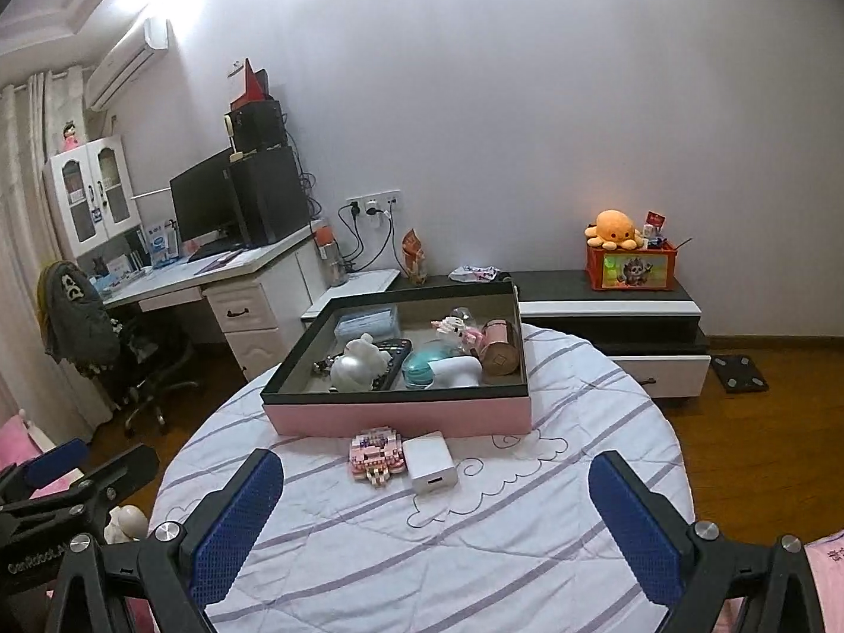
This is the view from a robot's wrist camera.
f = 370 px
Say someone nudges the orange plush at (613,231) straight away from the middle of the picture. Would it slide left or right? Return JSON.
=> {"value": "right"}
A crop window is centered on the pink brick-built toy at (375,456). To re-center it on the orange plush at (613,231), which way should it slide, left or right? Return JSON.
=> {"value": "right"}
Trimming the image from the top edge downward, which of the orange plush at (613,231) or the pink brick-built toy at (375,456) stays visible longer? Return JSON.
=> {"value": "the pink brick-built toy"}
